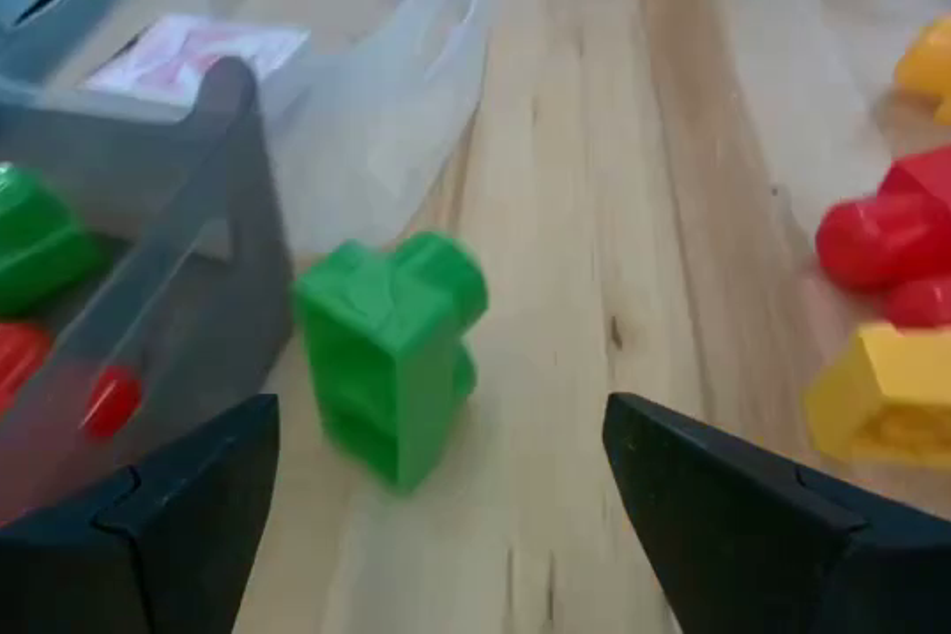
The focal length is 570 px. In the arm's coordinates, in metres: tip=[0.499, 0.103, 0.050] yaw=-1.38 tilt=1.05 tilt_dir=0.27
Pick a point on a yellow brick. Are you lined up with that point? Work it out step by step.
Yellow brick: at (884, 396)
Where the gripper would land, going straight down: (467, 523)
Error right in the picture ≈ 0.094 m
Error up in the picture ≈ 0.011 m
Picture right, in the arm's axes = (cos(yaw), sin(yaw)) = (cos(-1.38), sin(-1.38)) = (0.190, -0.982)
Picture up, in the arm's axes = (-sin(yaw), cos(yaw)) = (0.982, 0.190)
Move = error right × picture right + error up × picture up = 0.094 × (0.190, -0.982) + 0.011 × (0.982, 0.190) = (0.029, -0.090) m
Target = tip + move = (0.499, 0.103) + (0.029, -0.090) = (0.528, 0.013) m
Distance to move = √(0.029² + (-0.090)²) = 0.095 m
Lined up (within 0.02 m)? 0.095 ≥ 0.02, so no
